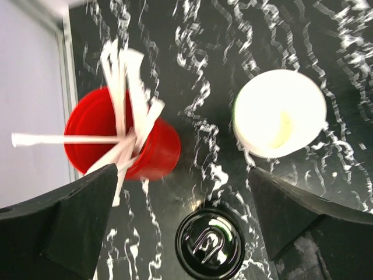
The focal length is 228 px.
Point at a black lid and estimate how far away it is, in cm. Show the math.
Position in the image: (210, 246)
Opposite edges: (175, 243), (244, 243)
Span in the image = 244 - 175 = 69 px
True span ~ 8.8 cm
Distance from the camera = focal length * true span / span in the image = 228 * 8.8 / 69 = 29.1 cm
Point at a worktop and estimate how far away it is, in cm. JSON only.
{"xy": [262, 24], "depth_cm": 39.7}
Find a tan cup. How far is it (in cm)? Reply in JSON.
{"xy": [280, 114], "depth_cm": 23.3}
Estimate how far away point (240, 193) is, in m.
0.360
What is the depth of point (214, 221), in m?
0.291
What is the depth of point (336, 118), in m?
0.352
